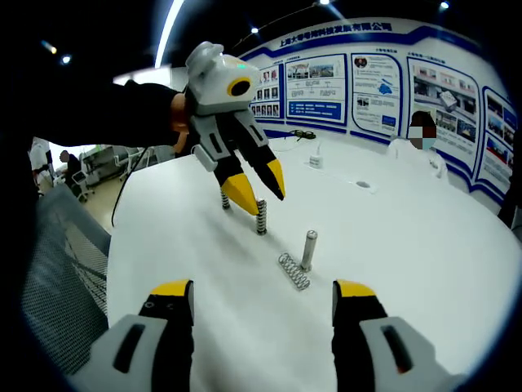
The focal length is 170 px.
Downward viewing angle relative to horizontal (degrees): 28°
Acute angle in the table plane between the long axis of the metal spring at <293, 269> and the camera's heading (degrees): 22°
